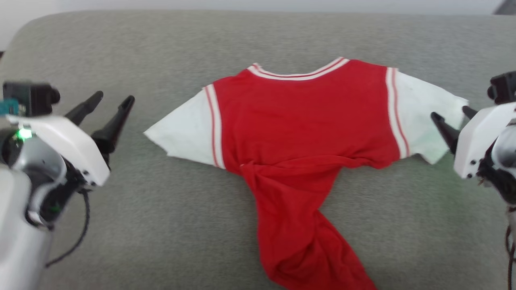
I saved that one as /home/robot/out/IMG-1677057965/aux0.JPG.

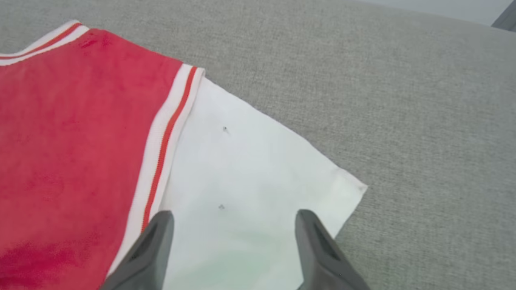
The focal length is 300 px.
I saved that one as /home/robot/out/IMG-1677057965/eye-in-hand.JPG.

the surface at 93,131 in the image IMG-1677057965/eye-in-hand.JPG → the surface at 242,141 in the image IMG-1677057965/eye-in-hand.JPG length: 93 mm
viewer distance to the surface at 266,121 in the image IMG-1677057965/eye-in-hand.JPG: 198 mm
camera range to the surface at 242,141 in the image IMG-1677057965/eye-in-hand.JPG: 189 mm
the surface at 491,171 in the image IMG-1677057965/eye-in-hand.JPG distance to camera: 204 mm
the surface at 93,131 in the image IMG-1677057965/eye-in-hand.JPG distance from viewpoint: 177 mm
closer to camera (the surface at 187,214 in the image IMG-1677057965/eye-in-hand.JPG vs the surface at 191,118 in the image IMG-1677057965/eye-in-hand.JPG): the surface at 187,214 in the image IMG-1677057965/eye-in-hand.JPG
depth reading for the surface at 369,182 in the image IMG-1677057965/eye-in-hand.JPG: 188 mm
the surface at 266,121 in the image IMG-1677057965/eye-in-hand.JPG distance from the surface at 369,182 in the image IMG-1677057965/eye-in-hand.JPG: 74 mm
